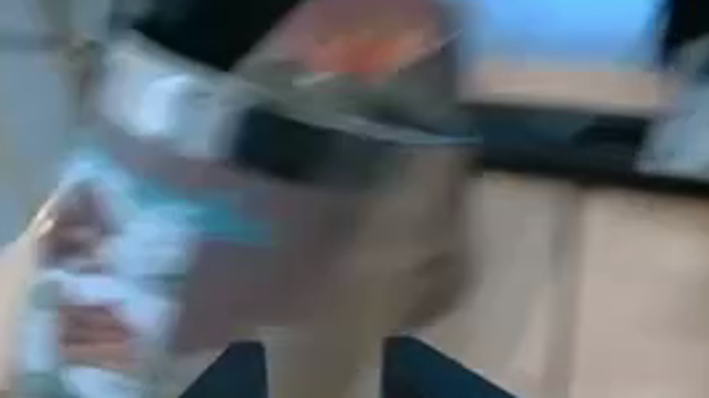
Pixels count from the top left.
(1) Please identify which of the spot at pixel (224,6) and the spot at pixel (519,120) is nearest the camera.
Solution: spot at pixel (224,6)
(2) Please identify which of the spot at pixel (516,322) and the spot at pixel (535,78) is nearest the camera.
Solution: spot at pixel (516,322)
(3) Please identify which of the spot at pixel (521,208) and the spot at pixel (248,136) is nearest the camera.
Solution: spot at pixel (248,136)
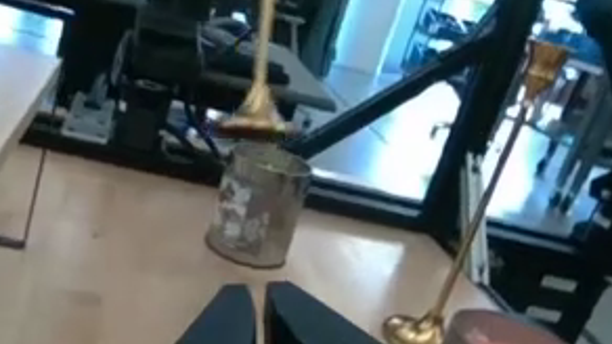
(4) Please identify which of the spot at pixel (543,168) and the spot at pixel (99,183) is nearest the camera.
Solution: spot at pixel (99,183)
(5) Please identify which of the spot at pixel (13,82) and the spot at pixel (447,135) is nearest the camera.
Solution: spot at pixel (13,82)
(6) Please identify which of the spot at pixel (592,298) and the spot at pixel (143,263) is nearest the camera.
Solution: spot at pixel (143,263)
